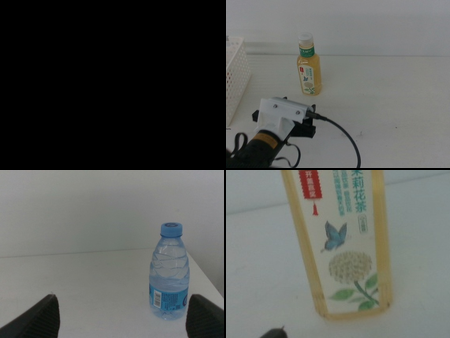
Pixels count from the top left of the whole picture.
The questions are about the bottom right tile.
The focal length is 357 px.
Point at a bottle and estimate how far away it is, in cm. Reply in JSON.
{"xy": [340, 221], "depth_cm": 21.6}
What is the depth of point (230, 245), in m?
0.36
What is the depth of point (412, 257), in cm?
32.2
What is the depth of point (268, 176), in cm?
40.3
